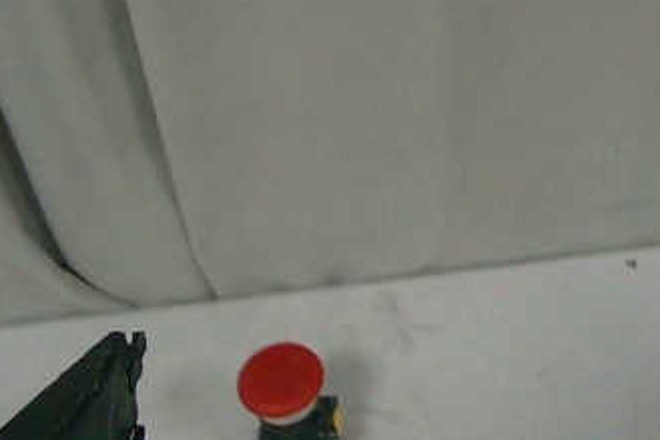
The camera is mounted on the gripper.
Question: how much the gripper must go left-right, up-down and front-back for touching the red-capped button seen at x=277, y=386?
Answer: 4.6 cm left, 18.5 cm down and 16.9 cm forward

